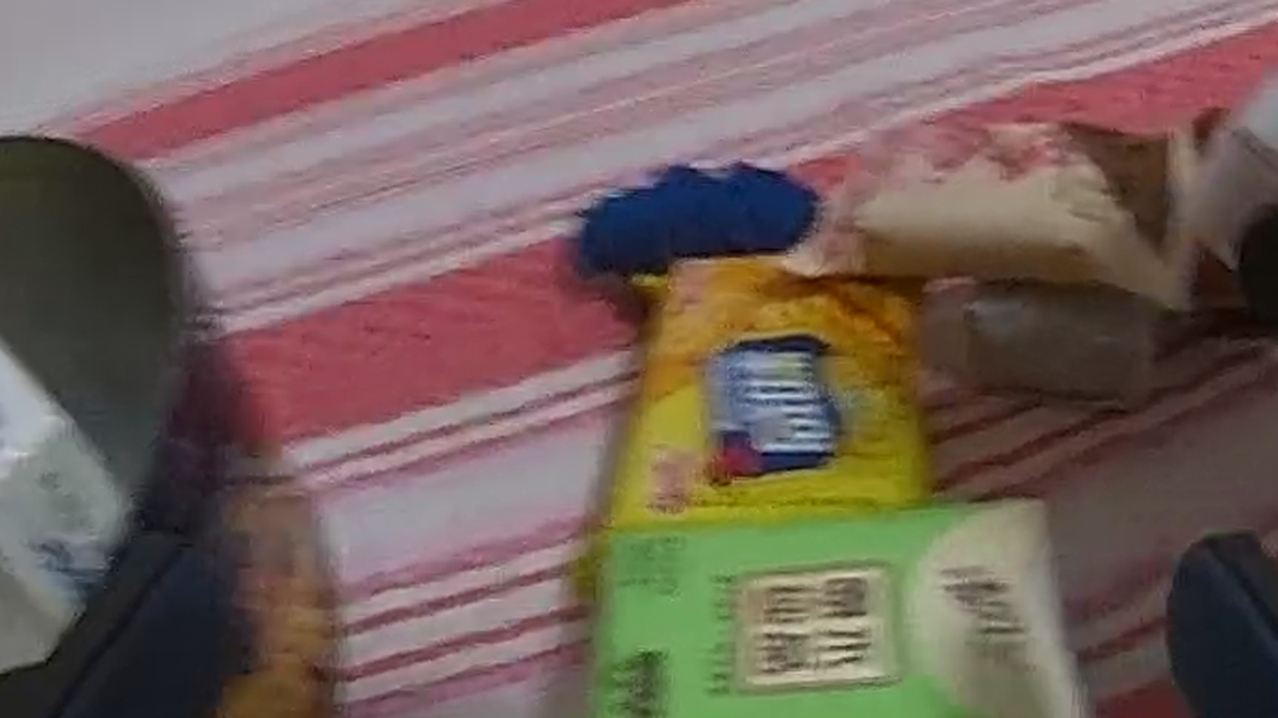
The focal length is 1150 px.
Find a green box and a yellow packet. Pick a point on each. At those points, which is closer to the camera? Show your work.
Green box: pixel (876, 674), depth ≈ 14.1 cm
Yellow packet: pixel (774, 397), depth ≈ 19.4 cm
Compare the depths: 14.1 < 19.4
Closer: green box
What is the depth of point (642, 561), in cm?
16.3
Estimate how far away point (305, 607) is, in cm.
16.3
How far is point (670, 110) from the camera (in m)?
0.303
